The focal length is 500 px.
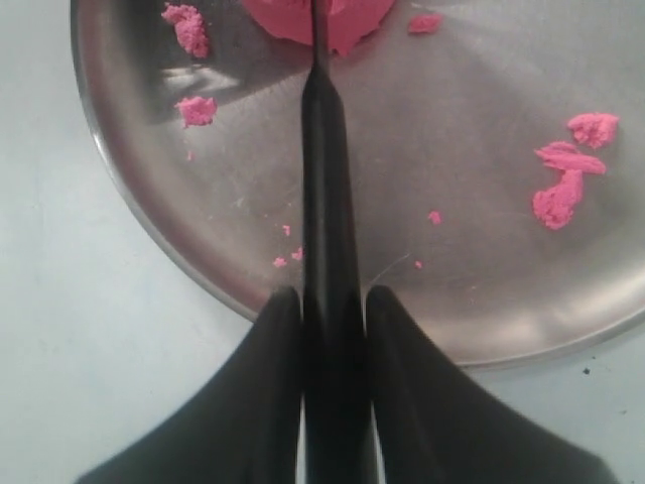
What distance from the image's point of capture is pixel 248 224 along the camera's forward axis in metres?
0.19

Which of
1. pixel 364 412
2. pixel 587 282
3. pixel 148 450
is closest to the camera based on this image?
pixel 148 450

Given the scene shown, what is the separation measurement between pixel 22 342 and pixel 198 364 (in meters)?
0.07

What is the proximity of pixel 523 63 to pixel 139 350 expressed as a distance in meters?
0.18

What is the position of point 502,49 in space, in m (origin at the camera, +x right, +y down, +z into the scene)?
(0.068, -0.064, 0.187)

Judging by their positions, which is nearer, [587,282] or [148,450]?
[148,450]

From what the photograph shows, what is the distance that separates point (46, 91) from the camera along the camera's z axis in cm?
20.4

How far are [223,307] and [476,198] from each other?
103 millimetres

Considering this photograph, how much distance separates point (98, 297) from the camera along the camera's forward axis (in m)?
0.19

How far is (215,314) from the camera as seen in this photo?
0.19m

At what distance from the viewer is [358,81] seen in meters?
0.19

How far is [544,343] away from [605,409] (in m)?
0.04

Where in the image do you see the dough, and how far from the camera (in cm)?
(348, 20), 17.8 cm

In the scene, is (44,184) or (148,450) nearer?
(148,450)

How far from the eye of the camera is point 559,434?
17.9 centimetres

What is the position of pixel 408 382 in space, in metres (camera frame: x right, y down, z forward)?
(0.014, 0.025, 0.078)

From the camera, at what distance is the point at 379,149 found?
188mm

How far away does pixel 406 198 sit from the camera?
0.608ft
